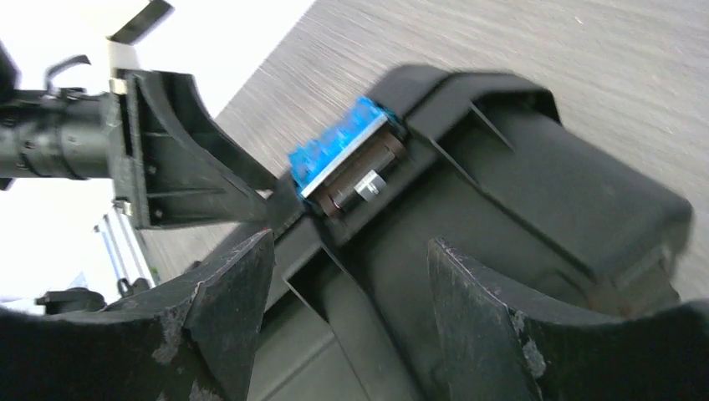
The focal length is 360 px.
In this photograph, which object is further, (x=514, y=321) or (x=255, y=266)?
(x=255, y=266)

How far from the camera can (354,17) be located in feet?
1.926

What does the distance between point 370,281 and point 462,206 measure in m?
0.065

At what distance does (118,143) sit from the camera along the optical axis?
21.7 centimetres

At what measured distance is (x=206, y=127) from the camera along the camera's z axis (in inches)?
11.76

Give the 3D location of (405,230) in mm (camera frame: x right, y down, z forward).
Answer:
(27, 16, 204)

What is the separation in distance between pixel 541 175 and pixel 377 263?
0.096 metres

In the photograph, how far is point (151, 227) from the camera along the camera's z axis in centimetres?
23.2

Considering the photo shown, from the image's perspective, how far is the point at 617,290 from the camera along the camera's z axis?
15.3 centimetres

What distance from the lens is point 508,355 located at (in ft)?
0.228

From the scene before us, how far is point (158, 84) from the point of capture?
217 mm

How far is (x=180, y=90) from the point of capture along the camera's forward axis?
289mm

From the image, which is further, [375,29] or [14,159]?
[375,29]

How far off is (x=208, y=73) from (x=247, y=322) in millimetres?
681

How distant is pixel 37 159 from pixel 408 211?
0.238m

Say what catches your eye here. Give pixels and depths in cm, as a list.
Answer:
- blue latch (339, 150): 21.2 cm

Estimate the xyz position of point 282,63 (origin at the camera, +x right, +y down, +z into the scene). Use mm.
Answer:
(-130, -243, 631)

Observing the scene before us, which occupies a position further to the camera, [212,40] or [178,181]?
[212,40]
